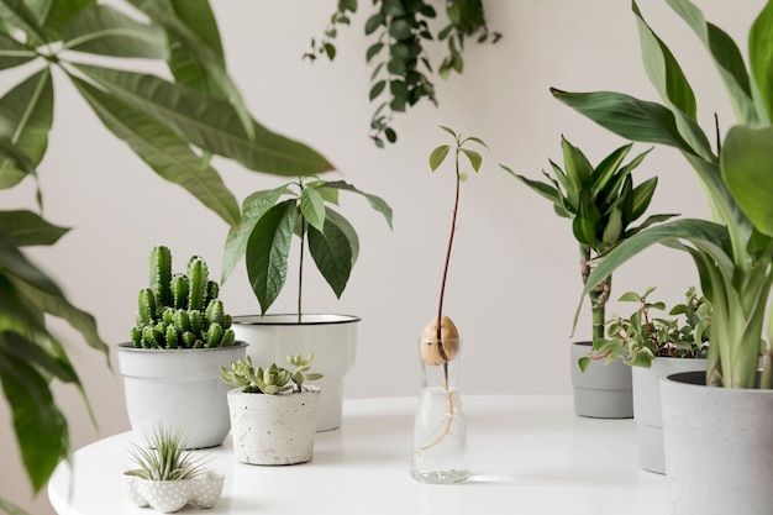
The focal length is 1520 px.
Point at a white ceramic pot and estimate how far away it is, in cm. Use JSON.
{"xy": [305, 342], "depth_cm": 153.2}
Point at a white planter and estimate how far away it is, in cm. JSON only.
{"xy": [178, 390], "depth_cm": 144.3}
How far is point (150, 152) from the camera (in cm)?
80.0
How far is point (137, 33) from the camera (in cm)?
73.6
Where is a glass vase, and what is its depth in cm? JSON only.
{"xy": [440, 420], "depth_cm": 132.9}
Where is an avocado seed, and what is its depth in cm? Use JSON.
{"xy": [435, 346], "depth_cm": 135.4}
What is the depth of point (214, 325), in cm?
147.1
